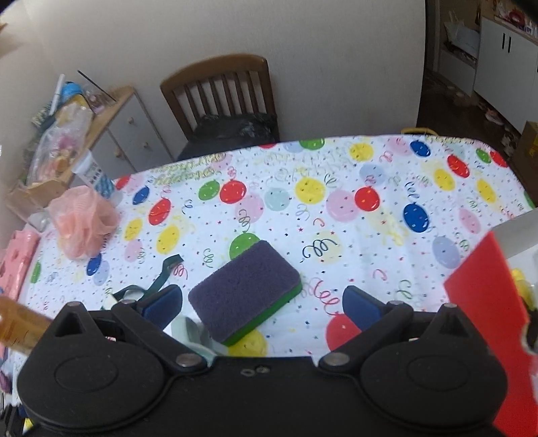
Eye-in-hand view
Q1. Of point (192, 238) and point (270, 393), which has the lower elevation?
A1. Point (192, 238).

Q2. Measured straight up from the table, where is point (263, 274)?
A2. ~0.032 m.

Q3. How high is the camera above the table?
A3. ~0.266 m.

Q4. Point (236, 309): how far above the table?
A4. ~0.032 m.

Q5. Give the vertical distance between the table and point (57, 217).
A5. ~0.086 m.

